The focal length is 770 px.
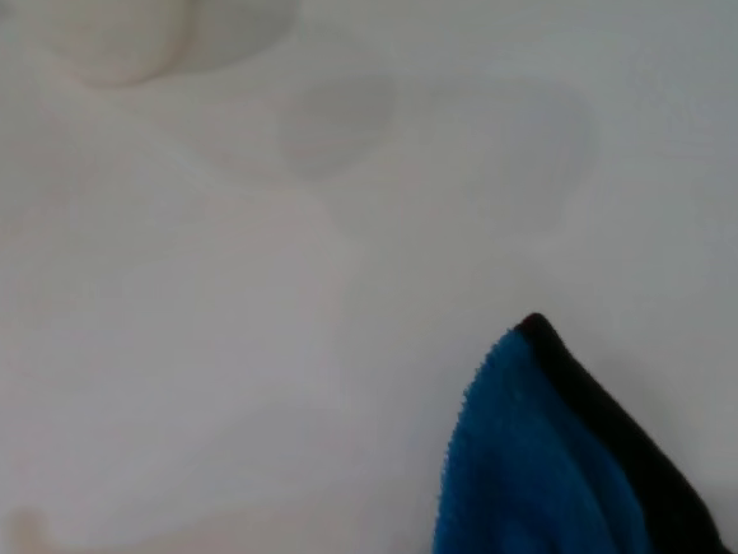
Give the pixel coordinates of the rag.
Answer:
[543,482]

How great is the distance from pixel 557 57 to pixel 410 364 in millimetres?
113

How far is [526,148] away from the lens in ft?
0.764

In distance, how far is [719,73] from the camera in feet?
0.800

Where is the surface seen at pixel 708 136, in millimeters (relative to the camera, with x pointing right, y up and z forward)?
(104, 43, 235)

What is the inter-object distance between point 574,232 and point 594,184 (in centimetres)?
1.8

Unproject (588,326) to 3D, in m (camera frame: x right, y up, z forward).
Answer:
(0.060, -0.014, 0.211)

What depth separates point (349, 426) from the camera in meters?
0.201

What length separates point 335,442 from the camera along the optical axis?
7.87 inches

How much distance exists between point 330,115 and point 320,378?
83 millimetres

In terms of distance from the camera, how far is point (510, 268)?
0.218 metres

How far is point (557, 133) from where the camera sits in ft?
0.771

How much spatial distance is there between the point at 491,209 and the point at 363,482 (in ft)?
0.282

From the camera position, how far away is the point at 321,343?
21.0 cm

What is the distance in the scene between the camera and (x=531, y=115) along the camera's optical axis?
23.7 cm
